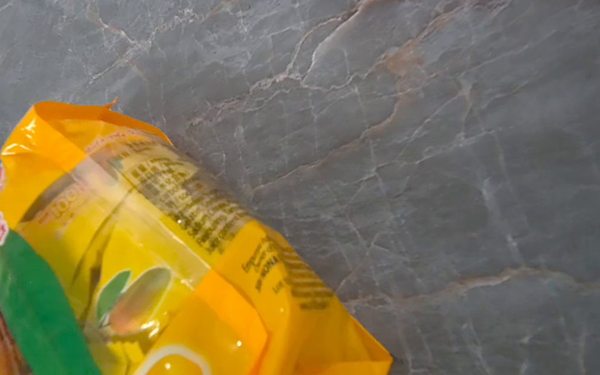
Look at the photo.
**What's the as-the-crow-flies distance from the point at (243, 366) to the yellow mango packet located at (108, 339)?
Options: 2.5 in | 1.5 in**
1.5 in

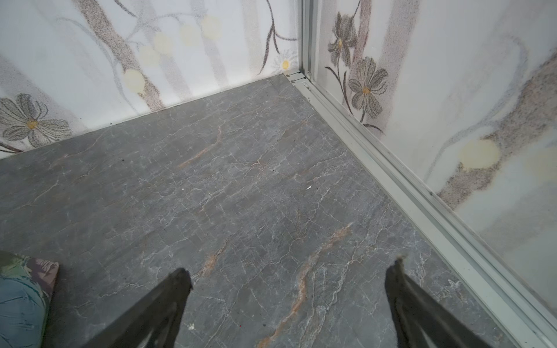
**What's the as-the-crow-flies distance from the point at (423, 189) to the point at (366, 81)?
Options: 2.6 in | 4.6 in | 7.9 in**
7.9 in

